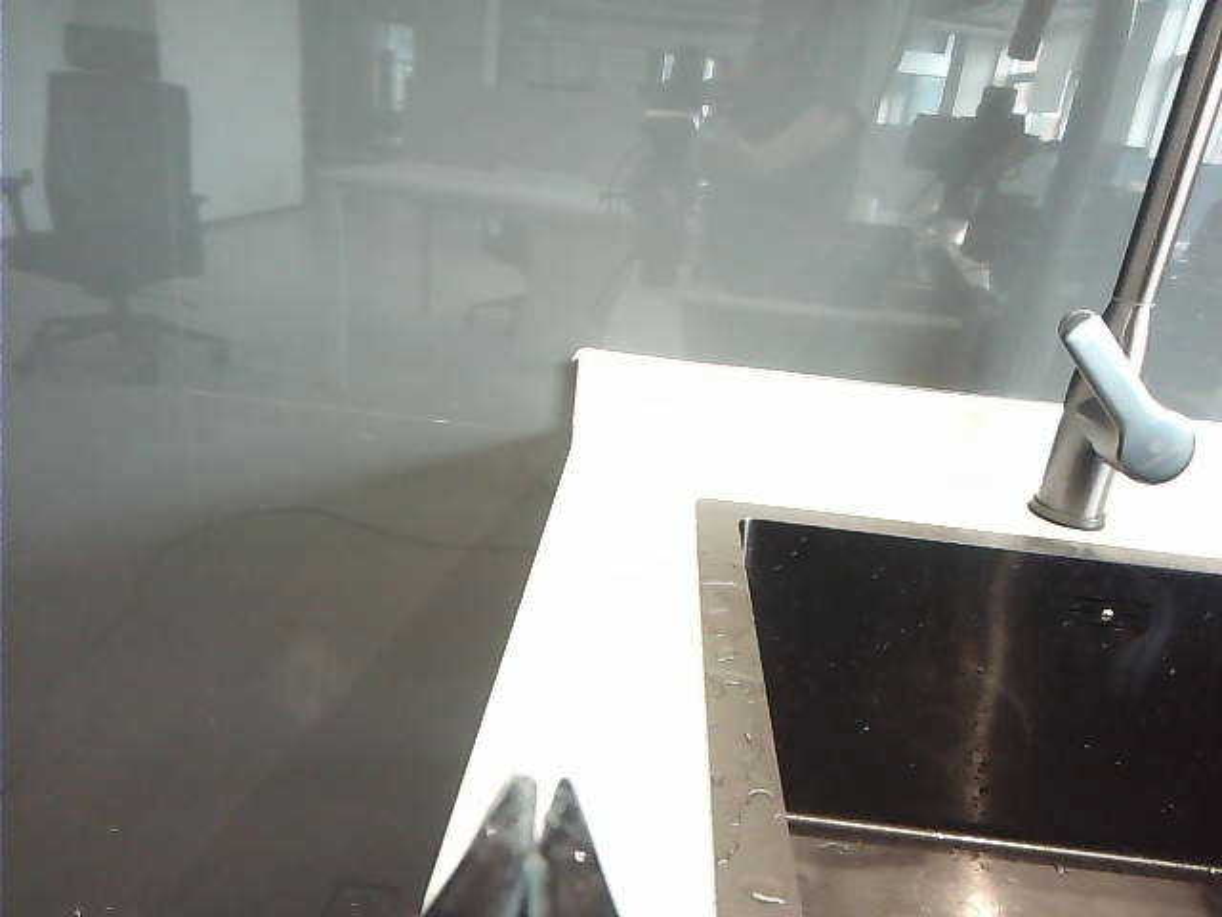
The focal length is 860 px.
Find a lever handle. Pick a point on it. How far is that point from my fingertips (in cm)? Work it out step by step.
Where the fingertips would meet: pixel (542, 808), depth ≈ 9.5 cm
Lever handle: pixel (1148, 440), depth ≈ 47.9 cm
Forward = object depth − fingertip depth = 47.9 − 9.5 = 38.4 cm
Right of the fingertips ≈ 29.5 cm
Down from the fingertips ≈ -4.9 cm
Distance = √(forward² + right² + down²) = √(38.4² + 29.5² + (-4.9)²) = 48.7 cm
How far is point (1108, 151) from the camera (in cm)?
57.1
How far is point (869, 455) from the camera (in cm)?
62.7
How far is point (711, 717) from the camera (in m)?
0.312
